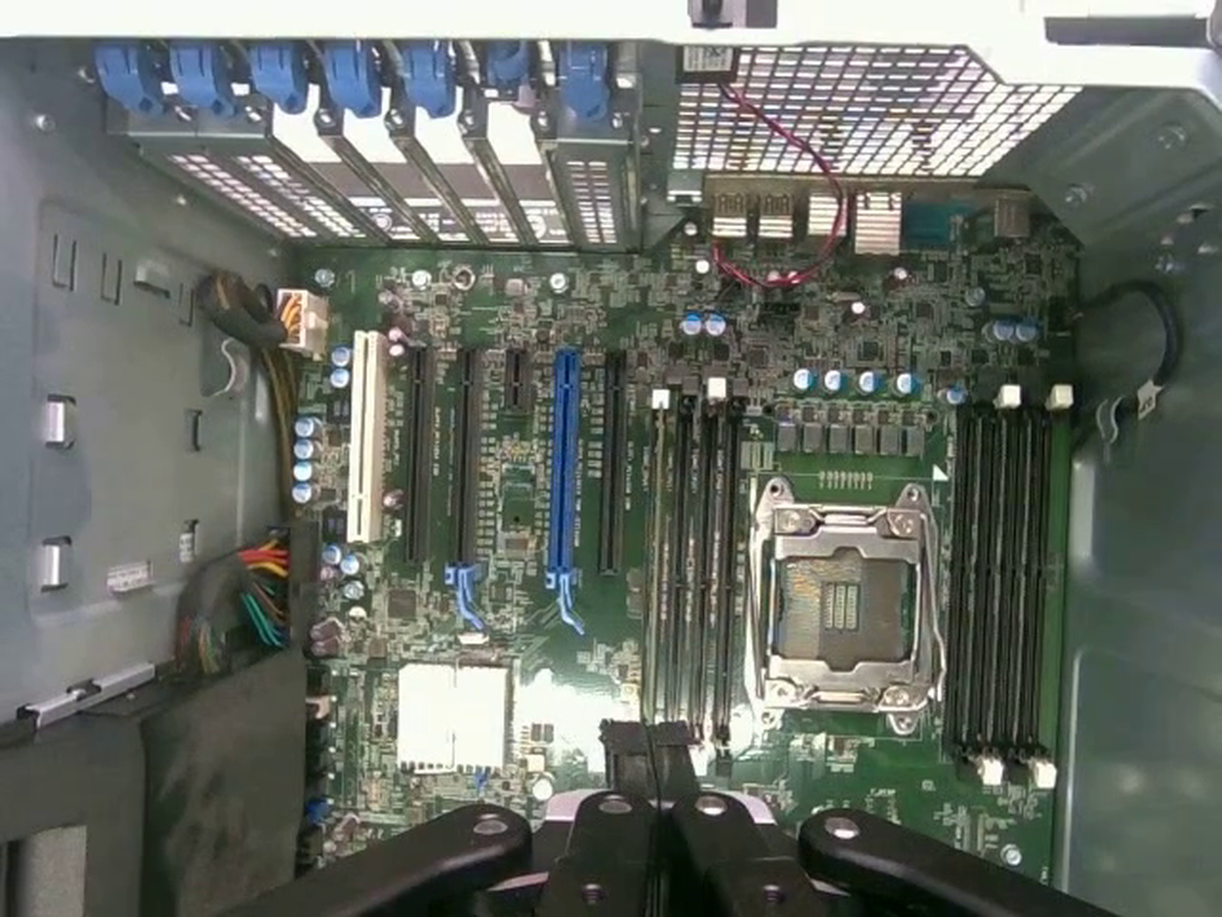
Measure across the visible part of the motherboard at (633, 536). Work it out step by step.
Physical size ~ 30.7 cm
Edge pixels: (321, 527), (1064, 549)
Size in the image = sqrt((1064 - 321)**2 + (549 - 527)**2) = 743 px
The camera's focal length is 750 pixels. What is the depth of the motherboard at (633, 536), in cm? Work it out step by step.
Depth = focal length * physical size / size in the image = 750 * 30.7 / 743 = 31.0 cm
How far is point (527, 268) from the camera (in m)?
0.316
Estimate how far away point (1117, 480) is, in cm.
28.1
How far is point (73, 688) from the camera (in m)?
0.208
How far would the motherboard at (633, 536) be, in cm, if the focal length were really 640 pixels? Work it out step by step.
Depth = focal length * physical size / size in the image = 640 * 30.7 / 743 = 26.4 cm
